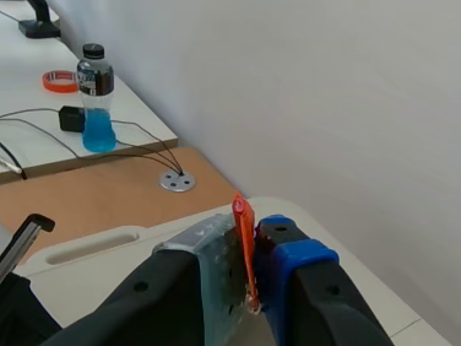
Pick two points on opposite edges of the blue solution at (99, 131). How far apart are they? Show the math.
Actual size ≈ 8.8 cm
Endpoints: (99, 109), (99, 151)
Size in pixels = 151 - 109 = 42 px
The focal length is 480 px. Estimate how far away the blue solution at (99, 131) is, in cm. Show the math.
Distance from the camera = focal length × actual size / size in pixels = 480 × 8.8 / 42 = 100.6 cm
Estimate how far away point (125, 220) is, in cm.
88.9
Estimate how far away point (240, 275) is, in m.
0.127
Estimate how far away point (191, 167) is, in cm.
105.8
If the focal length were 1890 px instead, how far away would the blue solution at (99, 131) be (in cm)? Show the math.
Distance from the camera = focal length × actual size / size in pixels = 1890 × 8.8 / 42 = 396.0 cm
